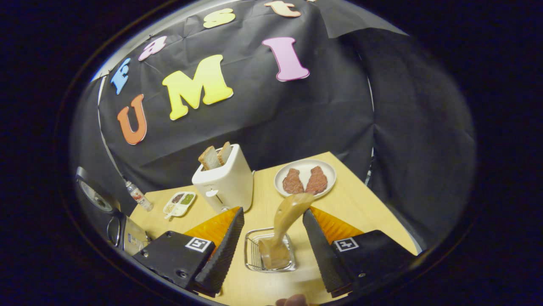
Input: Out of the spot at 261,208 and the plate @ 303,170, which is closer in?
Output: spot at 261,208
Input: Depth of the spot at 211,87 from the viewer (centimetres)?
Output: 52.3
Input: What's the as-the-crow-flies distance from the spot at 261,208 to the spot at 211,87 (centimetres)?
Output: 61.7
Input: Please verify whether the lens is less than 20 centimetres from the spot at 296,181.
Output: No.
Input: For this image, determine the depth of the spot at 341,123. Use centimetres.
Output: 65.4
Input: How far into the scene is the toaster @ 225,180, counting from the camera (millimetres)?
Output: 313
